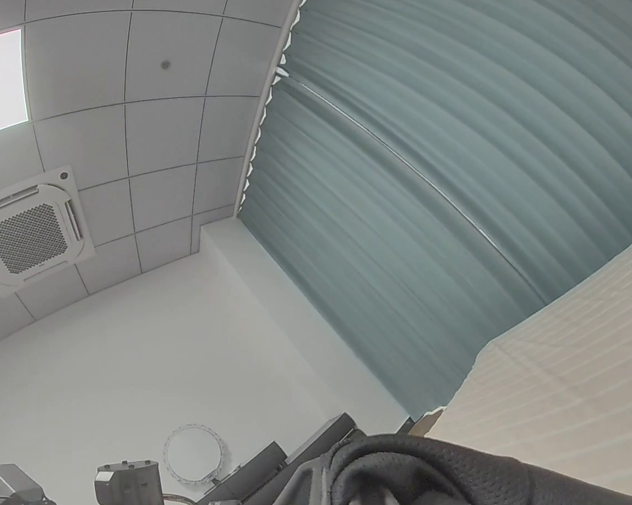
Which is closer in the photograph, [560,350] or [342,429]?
[560,350]

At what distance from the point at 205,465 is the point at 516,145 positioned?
300.8 cm

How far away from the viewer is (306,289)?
284.0 centimetres

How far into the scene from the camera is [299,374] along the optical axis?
2.49 metres

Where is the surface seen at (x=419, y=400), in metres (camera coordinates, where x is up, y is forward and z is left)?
(-1.290, 2.209, -0.935)

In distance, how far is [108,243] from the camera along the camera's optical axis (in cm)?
230.4

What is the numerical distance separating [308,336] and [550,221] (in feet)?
6.89

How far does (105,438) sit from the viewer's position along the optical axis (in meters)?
1.68

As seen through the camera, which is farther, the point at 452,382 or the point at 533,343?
the point at 452,382

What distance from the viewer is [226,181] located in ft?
9.43

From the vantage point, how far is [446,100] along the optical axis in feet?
4.84

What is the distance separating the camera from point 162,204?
2.49m

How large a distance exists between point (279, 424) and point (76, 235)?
2.38 m

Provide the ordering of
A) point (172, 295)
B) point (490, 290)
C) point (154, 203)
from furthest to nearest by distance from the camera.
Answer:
point (172, 295) → point (154, 203) → point (490, 290)

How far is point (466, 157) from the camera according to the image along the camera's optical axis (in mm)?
1491

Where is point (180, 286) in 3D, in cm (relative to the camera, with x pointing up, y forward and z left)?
(-31.8, 287.8, 145.0)

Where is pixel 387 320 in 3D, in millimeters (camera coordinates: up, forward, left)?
(-547, 2237, -590)

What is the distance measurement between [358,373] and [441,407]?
81.4 centimetres

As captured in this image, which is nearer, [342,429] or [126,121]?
[126,121]

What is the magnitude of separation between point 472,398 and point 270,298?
2109 millimetres

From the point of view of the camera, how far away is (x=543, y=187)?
1234mm

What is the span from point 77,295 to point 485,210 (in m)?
3.48

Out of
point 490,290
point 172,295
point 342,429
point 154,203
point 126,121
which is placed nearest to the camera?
point 490,290
